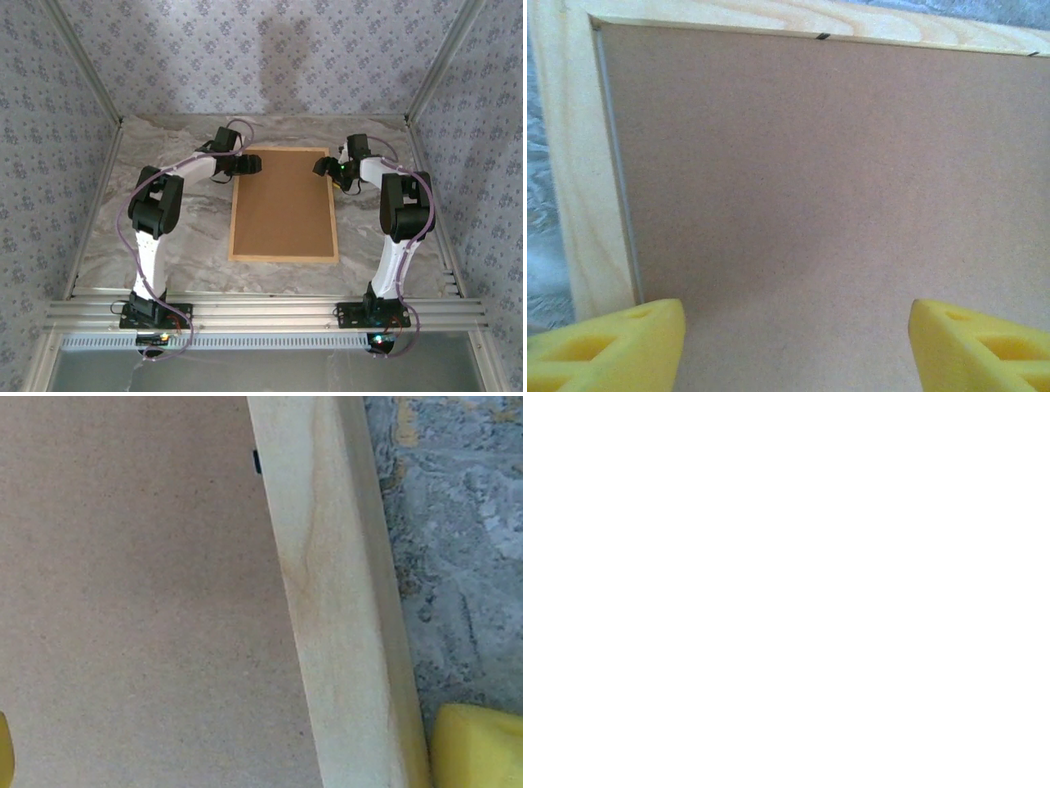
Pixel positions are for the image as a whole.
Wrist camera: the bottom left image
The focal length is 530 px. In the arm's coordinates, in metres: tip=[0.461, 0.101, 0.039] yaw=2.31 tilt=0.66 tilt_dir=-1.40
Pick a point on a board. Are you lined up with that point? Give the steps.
Board: at (25, 503)
Where the gripper would land if it went straight down: (272, 694)
Error right in the picture: about -0.075 m
Error up in the picture: about 0.038 m
Picture right, in the arm's axes = (cos(yaw), sin(yaw)) = (cos(2.31), sin(2.31)) = (-0.674, 0.739)
Picture up, in the arm's axes = (-sin(yaw), cos(yaw)) = (-0.739, -0.674)
Move = error right * picture right + error up * picture up = -0.075 * (-0.674, 0.739) + 0.038 * (-0.739, -0.674) = (0.022, -0.081) m
Target = tip + move = (0.461, 0.101) + (0.022, -0.081) = (0.483, 0.020) m
Distance to move = sqrt(0.022^2 + (-0.081)^2) = 0.084 m
Lined up (within 0.02 m)? 0.084 >= 0.02, so no
